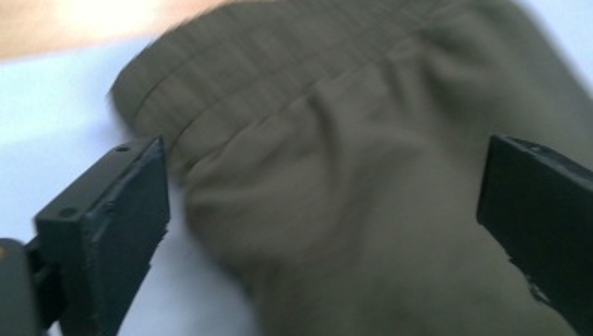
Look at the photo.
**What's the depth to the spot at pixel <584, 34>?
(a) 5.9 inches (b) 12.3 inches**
b

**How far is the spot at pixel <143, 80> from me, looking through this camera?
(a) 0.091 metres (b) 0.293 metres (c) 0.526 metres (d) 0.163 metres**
d

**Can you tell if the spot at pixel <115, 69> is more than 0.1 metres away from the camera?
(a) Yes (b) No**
a

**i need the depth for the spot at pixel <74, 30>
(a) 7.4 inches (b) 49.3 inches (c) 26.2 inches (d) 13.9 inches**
a

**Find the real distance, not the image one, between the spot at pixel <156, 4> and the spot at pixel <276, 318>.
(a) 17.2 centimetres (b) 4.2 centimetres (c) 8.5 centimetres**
a

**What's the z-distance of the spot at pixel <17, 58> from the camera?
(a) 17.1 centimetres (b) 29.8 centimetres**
a

